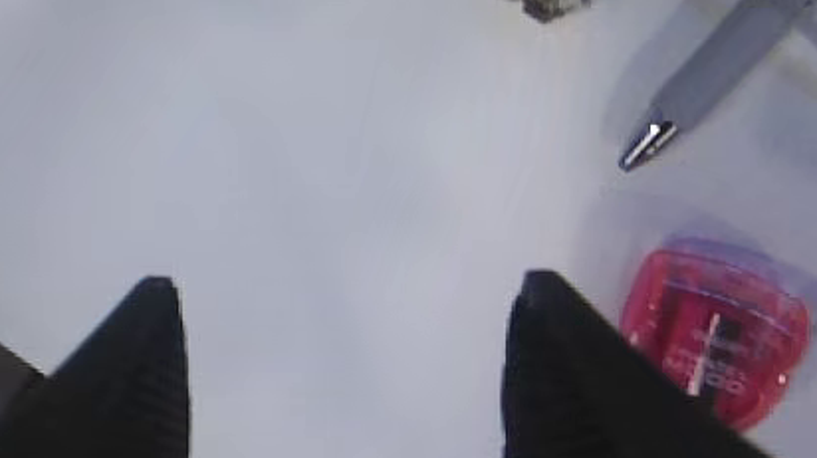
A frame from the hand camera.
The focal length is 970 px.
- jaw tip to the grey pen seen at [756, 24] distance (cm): 13.7
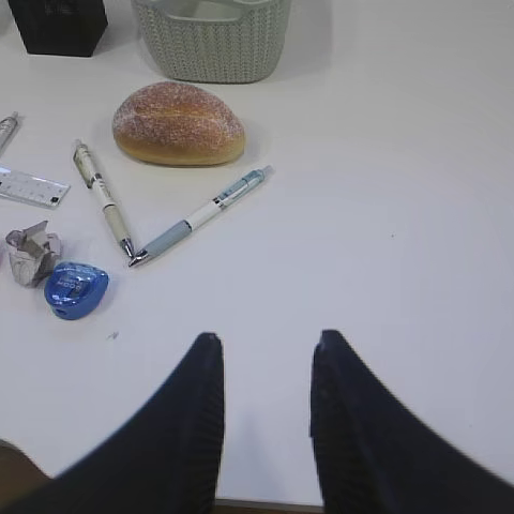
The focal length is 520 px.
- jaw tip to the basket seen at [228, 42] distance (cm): 43.0
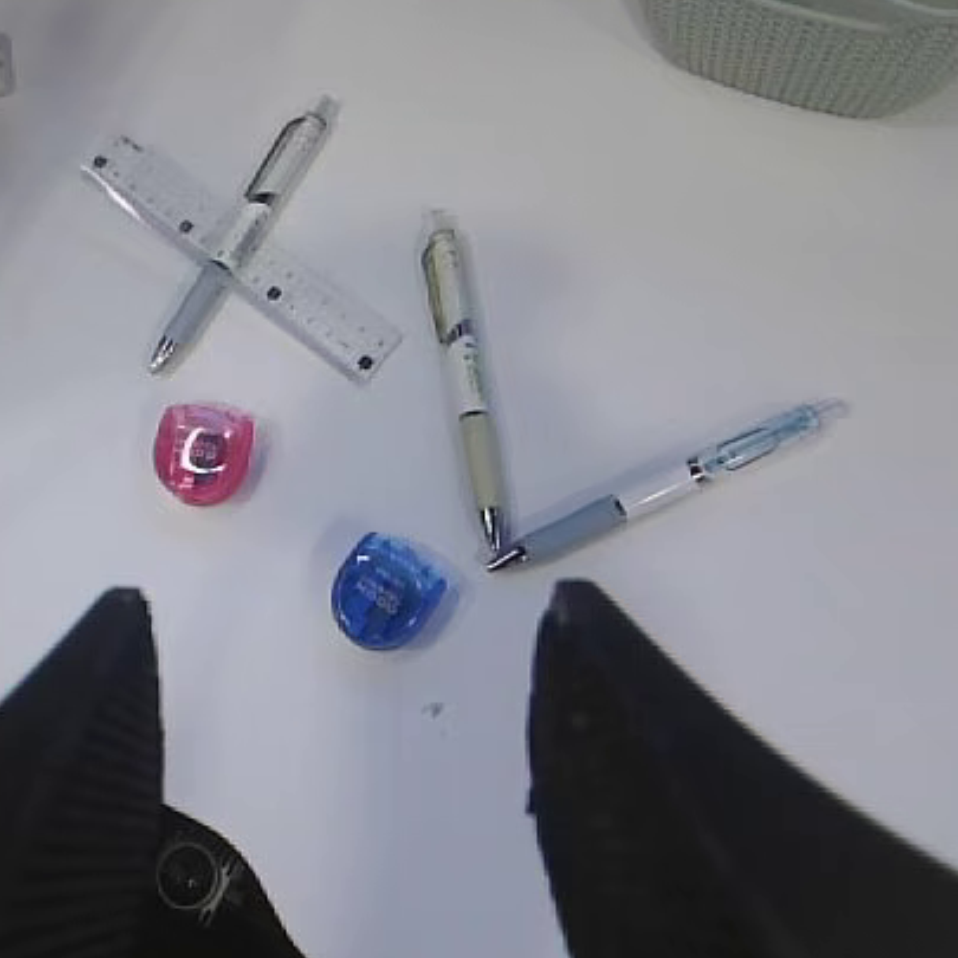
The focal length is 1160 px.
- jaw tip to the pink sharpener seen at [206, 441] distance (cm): 34.7
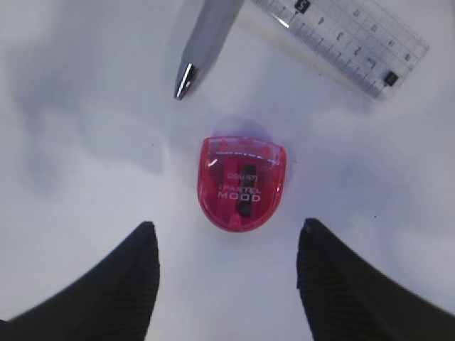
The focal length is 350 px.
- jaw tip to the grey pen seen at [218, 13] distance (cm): 8.3
